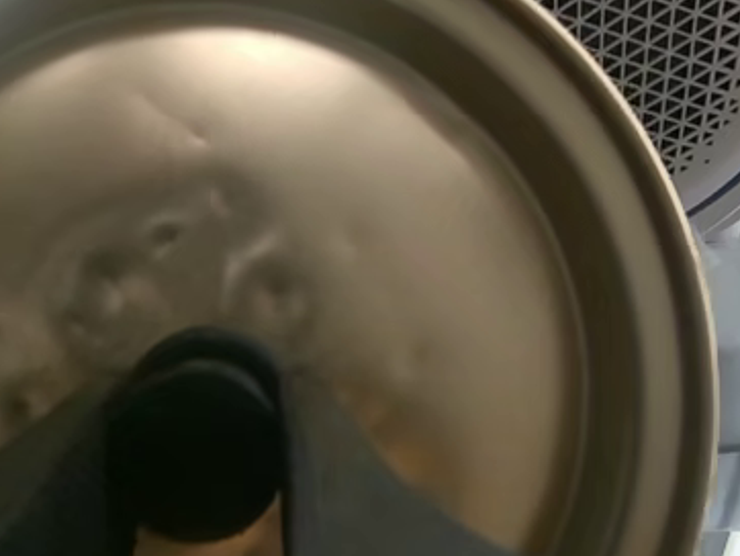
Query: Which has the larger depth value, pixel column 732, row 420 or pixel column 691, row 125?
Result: That would be pixel column 732, row 420.
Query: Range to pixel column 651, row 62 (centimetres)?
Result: 115.3 centimeters, roughly.
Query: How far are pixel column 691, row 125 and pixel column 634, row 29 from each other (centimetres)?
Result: Roughly 21.3 centimeters in a straight line.
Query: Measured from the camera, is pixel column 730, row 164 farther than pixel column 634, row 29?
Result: Yes.
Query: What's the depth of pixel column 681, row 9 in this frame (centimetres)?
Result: It's roughly 109.3 centimeters from the lens.
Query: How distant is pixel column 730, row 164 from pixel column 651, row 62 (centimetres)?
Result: approx 26.8 centimeters
